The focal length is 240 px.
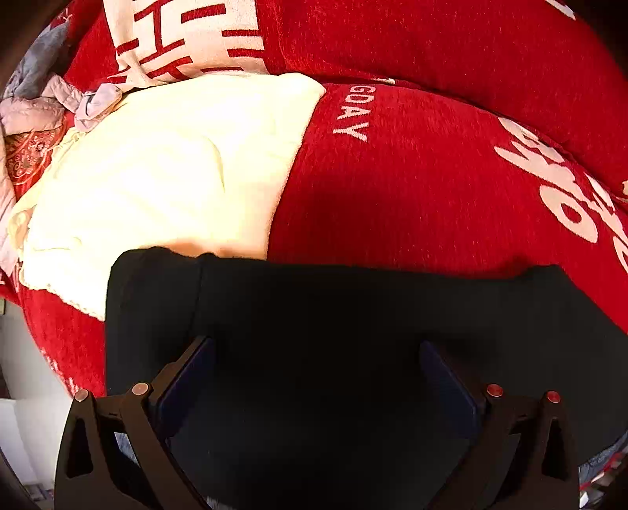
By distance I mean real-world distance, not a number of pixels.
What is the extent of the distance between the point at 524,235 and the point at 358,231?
0.144 meters

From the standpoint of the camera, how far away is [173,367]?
80 mm

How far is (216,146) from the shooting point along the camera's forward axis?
0.205 m

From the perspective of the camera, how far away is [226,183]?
0.188 meters

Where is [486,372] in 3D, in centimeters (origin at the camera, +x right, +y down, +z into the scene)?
(8.7, 5.3, 9.4)

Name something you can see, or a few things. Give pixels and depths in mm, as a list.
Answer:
- red sofa cover [412,188]: 167 mm
- black pants [314,313]: 114 mm
- cream blanket [164,176]: 194 mm

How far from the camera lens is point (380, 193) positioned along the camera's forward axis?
16.8cm

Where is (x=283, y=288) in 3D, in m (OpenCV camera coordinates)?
(-0.016, 0.010, 0.119)

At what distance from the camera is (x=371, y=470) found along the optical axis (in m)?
0.085

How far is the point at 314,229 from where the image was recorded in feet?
0.530

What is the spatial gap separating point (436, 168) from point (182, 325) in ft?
0.711

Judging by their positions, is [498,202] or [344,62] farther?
[344,62]

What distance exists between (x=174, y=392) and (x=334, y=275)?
8.9cm

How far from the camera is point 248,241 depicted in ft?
0.540

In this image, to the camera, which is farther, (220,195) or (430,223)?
(220,195)

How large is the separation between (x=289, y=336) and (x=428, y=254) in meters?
0.100

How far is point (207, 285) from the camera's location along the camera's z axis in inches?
4.84

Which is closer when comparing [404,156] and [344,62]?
[404,156]
